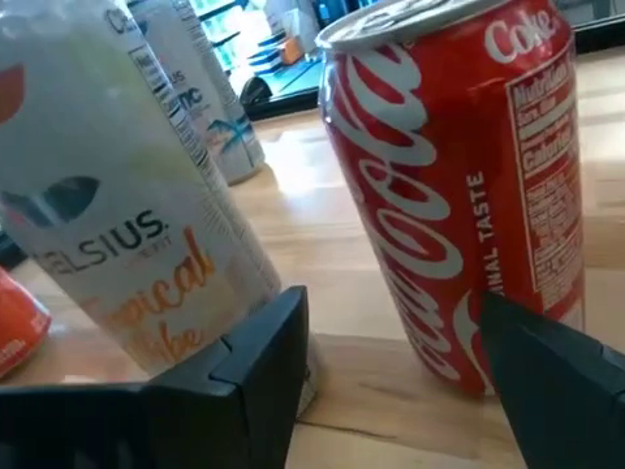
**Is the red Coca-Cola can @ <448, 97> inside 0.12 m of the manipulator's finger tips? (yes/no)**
Yes

